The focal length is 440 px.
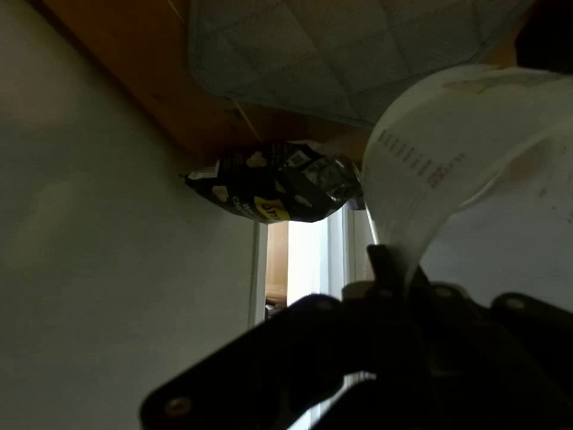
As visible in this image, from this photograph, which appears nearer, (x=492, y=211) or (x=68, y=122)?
(x=492, y=211)

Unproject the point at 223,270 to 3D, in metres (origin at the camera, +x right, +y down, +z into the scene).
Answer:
(-0.075, 0.066, 0.530)

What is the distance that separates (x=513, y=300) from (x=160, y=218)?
37.7 centimetres

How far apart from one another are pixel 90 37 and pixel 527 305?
1.059 feet

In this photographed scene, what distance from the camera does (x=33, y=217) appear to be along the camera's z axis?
31.9 centimetres

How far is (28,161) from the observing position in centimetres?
32.0

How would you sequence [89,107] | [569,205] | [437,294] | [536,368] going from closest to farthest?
[536,368], [437,294], [569,205], [89,107]

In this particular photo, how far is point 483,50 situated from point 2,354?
1.223 ft

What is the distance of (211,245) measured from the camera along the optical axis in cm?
51.6

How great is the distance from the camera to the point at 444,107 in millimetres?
153

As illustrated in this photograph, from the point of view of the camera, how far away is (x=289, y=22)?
292 mm

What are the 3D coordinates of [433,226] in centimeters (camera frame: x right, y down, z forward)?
(4.3, 0.3, 12.7)

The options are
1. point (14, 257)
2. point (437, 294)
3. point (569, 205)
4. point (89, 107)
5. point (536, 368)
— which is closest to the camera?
point (536, 368)

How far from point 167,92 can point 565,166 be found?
11.74 inches

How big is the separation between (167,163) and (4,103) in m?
0.17

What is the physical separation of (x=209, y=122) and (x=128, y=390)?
24.2cm

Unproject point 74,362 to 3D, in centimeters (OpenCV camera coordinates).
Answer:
(-15.5, 10.9, 33.2)

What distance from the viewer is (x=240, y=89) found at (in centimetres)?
35.8

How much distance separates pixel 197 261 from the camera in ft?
1.60

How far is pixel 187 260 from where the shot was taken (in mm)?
473

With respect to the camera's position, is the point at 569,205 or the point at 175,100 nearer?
the point at 569,205

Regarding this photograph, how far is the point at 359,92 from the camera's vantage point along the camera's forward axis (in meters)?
0.35

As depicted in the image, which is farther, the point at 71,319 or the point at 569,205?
the point at 71,319
